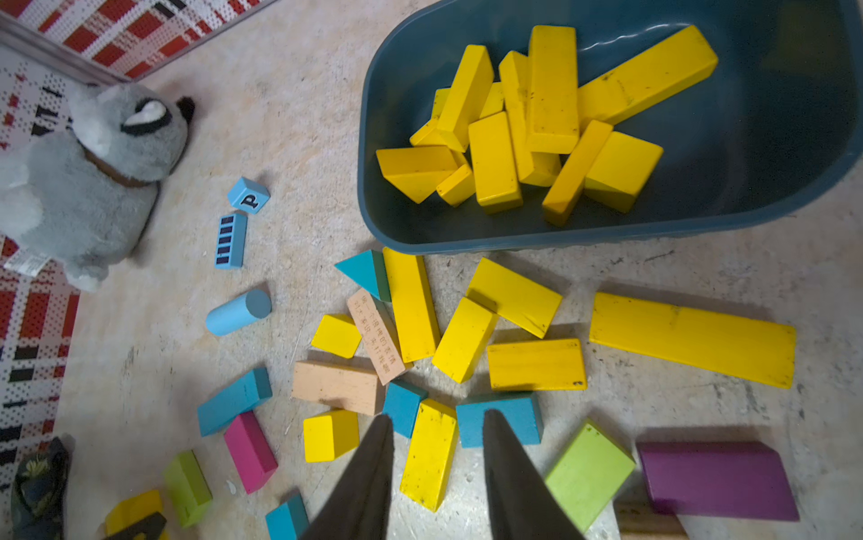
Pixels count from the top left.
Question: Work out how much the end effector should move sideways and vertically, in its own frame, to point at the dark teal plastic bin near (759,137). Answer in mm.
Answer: 181 millimeters to the right / 72 millimeters up

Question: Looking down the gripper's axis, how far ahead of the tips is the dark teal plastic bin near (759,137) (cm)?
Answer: approximately 12.0 centimeters

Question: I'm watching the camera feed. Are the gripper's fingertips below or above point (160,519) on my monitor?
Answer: above

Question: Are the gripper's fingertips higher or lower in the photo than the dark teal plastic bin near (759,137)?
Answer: lower

